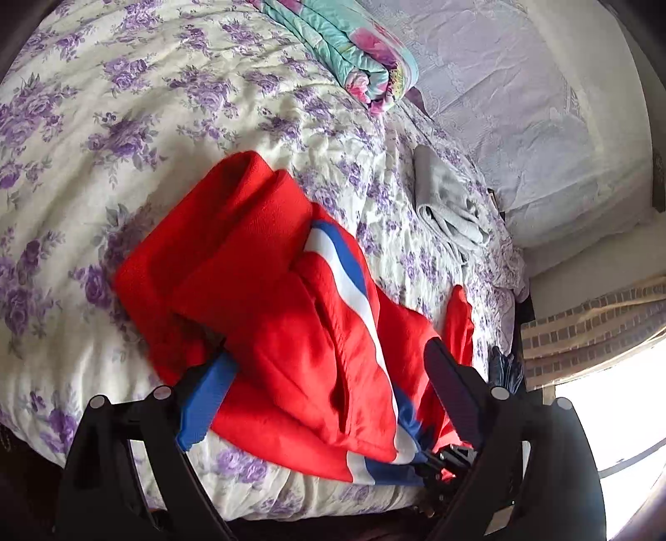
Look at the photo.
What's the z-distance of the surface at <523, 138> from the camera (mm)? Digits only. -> 600
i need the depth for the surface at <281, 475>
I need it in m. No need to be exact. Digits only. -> 0.13
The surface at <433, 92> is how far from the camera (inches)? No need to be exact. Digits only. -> 25
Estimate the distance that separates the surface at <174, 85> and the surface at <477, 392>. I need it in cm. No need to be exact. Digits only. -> 27
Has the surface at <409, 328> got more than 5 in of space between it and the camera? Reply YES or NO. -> YES
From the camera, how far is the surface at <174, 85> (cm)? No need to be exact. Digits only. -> 13
